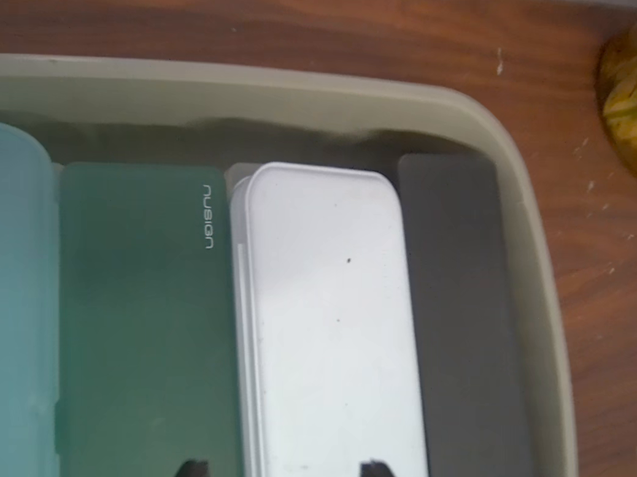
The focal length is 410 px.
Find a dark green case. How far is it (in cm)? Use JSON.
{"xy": [146, 320], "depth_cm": 17.0}
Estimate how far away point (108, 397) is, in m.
0.162
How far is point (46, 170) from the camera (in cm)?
16.7
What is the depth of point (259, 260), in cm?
18.7
